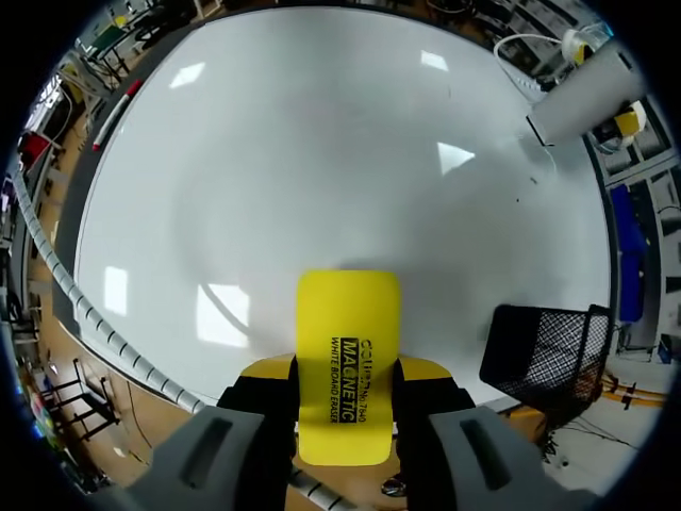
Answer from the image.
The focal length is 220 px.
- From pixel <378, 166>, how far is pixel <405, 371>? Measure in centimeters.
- My estimate is 14.4 centimeters.
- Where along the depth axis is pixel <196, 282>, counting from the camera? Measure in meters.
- Maybe 0.142 meters.
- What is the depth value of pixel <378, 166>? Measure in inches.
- Roughly 6.5 inches.
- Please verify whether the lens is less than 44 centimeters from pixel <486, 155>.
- Yes.
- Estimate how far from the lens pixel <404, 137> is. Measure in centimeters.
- Estimated at 17.0 centimeters.
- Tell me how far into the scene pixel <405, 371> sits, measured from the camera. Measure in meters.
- The depth is 0.082 meters.
